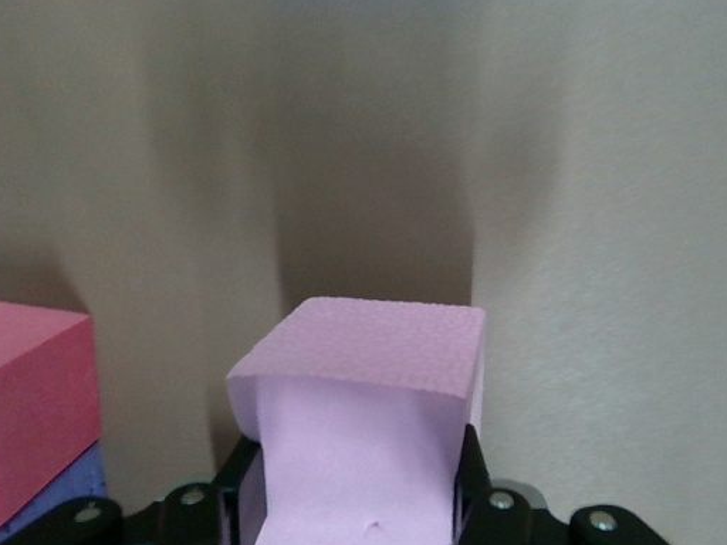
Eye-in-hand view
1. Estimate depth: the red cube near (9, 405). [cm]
Approximately 20.5 centimetres
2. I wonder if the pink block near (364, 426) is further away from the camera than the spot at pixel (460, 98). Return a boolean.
False
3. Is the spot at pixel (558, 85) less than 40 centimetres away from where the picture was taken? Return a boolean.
True
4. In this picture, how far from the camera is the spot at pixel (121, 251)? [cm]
Approximately 23.0 centimetres
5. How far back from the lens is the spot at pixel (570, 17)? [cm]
Approximately 17.0 centimetres
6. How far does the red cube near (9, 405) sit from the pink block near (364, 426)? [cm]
Approximately 14.9 centimetres
